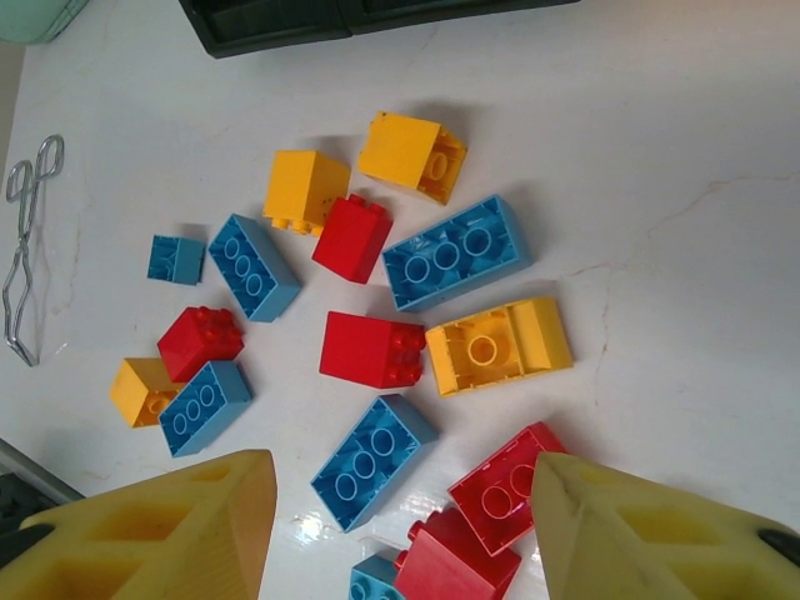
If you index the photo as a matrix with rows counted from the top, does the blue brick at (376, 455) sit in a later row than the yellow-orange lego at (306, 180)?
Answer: yes
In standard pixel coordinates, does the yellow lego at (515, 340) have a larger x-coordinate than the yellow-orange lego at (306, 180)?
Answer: yes
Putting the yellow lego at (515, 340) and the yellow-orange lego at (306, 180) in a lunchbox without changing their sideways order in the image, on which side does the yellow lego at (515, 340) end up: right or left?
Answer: right
